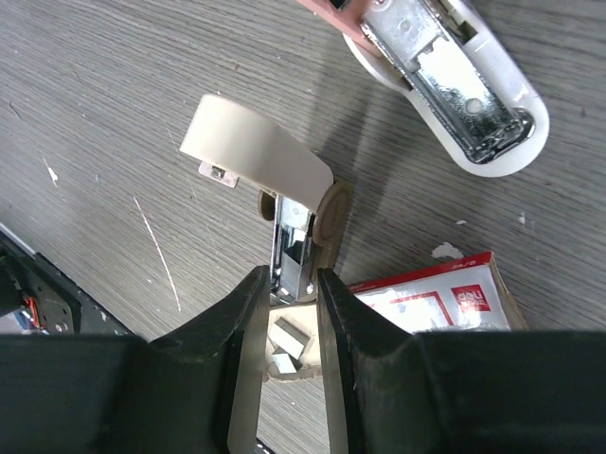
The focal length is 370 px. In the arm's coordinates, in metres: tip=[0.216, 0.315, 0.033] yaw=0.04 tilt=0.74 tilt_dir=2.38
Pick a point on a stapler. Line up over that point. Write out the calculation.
Stapler: pixel (432, 51)
Where the gripper would land: (292, 275)
Offset right in the picture ~ 0.044 m
Offset up in the picture ~ 0.080 m
Picture right, in the arm's axes = (cos(yaw), sin(yaw)) = (cos(0.04), sin(0.04)) = (0.999, 0.040)
Picture up, in the arm's axes = (-sin(yaw), cos(yaw)) = (-0.040, 0.999)
Move = offset right * picture right + offset up * picture up = 0.044 * (0.999, 0.040) + 0.080 * (-0.040, 0.999) = (0.041, 0.082) m
Target = tip + move = (0.216, 0.315) + (0.041, 0.082) = (0.257, 0.397) m
Distance to move = sqrt(0.041**2 + 0.082**2) = 0.092 m
Lined up already (within 0.02 m)? 0.092 >= 0.02, so no
